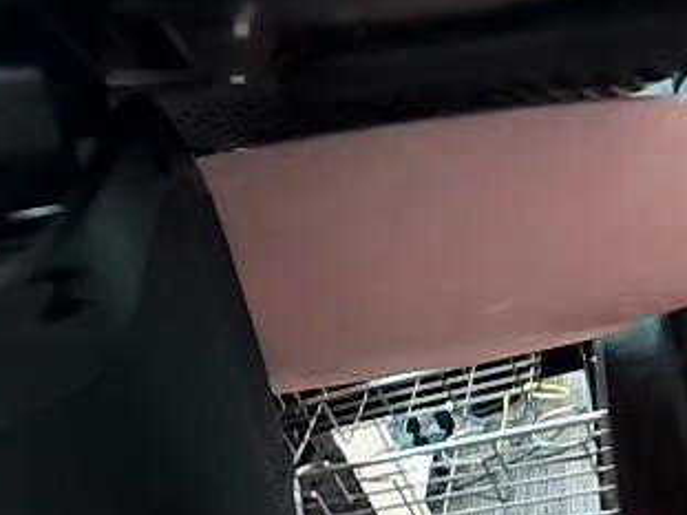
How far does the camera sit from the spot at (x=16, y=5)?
5.2 centimetres
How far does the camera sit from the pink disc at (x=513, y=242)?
8.7 centimetres
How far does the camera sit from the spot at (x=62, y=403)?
5.0 centimetres
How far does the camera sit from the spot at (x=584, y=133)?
8.2 centimetres
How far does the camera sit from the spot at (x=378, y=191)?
8.4 centimetres
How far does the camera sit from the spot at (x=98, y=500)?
5.3 centimetres
